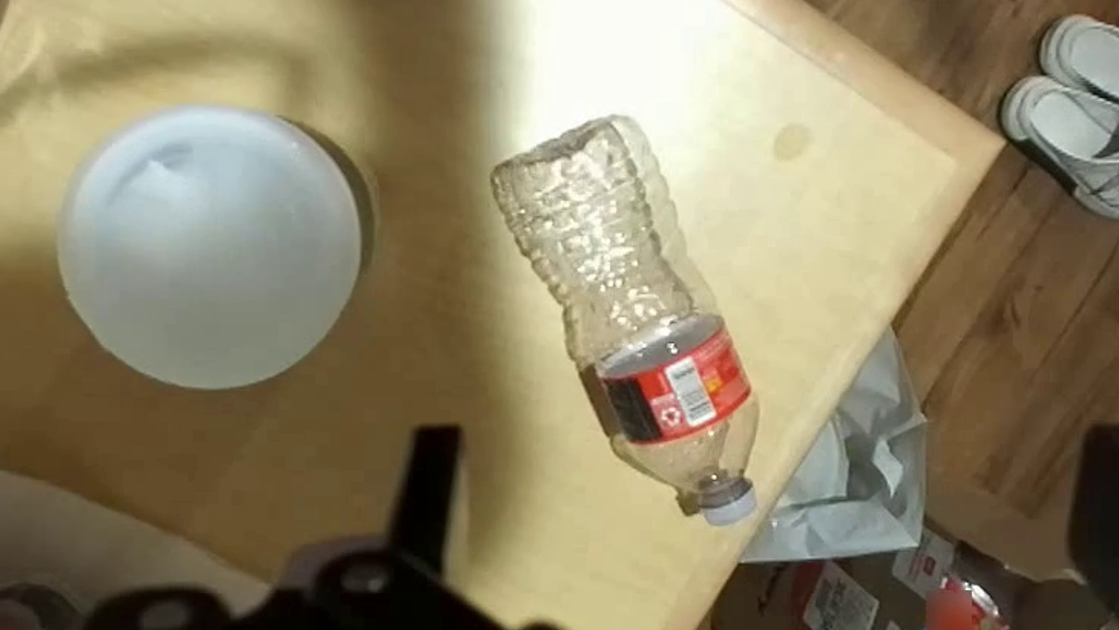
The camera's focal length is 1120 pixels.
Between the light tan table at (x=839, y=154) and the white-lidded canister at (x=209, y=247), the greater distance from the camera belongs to the light tan table.
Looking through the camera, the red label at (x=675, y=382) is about 20.5 in away.
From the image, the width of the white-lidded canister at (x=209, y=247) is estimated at 3.3 in.
